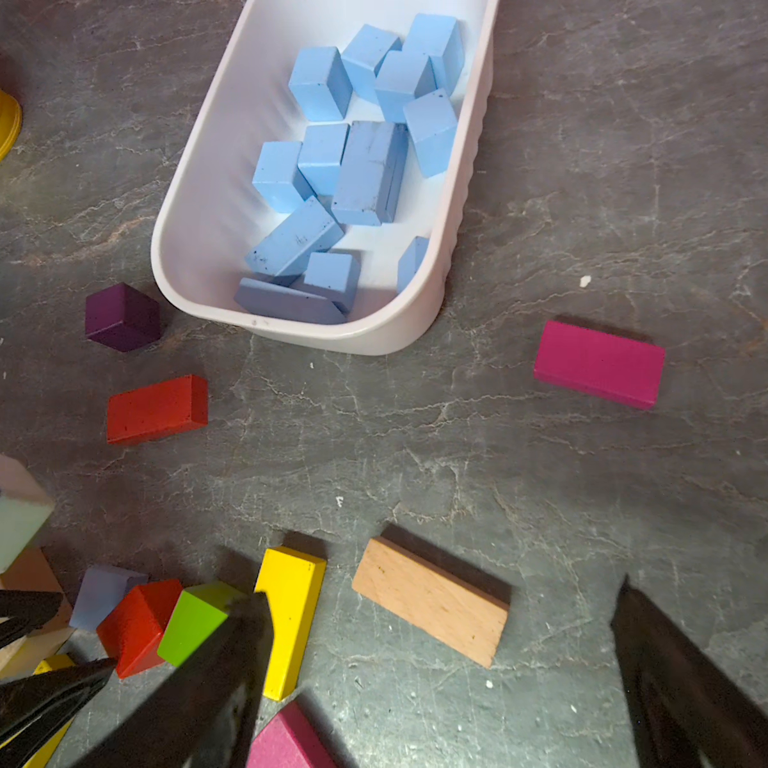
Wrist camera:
> Homework: in the wrist camera image, how far above or below the gripper axis is the small blue block at column 319, row 164? Report lengths in inches. Use signs: + is up.
3.1
> is the small blue block at column 319, row 164 left of the jaws
Yes.
> Left or right of the gripper: the white tub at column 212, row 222?
left
> How far off are the gripper fingertips from the plain wooden block at column 426, row 596? Report lengths in inches.
4.8
> Along the approach vector, what's the offset from the TCP to the small blue block at column 319, row 164? Report lengths in inches.
9.2
